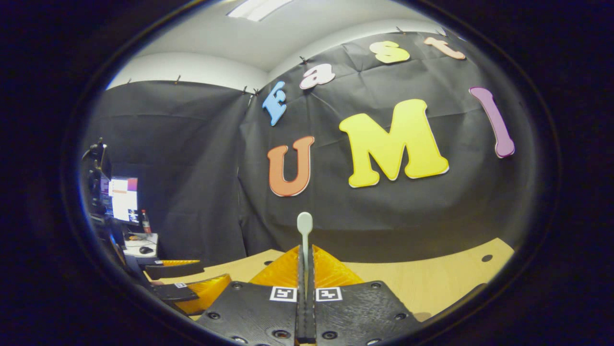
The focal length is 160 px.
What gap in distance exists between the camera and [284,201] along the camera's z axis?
0.750 metres

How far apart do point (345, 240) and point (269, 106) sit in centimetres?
107.1

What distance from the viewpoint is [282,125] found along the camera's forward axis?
864 millimetres

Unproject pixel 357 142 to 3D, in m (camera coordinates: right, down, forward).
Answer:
(0.184, -0.153, 0.551)

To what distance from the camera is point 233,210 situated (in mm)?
939

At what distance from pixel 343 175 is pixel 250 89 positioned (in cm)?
148.0

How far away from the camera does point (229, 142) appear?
104.3cm

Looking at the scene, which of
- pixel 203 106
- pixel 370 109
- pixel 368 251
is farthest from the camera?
pixel 203 106

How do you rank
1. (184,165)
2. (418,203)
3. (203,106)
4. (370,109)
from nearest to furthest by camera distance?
(418,203) < (370,109) < (184,165) < (203,106)

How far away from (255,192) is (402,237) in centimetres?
81.1

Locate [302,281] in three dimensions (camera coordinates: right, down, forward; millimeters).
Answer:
(-4, 77, 78)

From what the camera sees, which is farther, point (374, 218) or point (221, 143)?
point (221, 143)

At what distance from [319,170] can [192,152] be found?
0.878 meters

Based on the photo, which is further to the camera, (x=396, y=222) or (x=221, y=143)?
(x=221, y=143)

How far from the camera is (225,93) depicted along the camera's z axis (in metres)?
1.073

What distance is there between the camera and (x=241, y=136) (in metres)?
1.099

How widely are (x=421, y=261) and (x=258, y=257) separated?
28.86 inches

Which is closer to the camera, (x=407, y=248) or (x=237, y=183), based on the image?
(x=407, y=248)

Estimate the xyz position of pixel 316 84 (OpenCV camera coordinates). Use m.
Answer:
(0.044, -0.614, 0.740)

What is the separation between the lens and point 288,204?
0.727 m

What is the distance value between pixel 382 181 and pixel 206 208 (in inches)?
38.07

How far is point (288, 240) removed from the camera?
2.310 feet

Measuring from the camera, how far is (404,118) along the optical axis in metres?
0.434
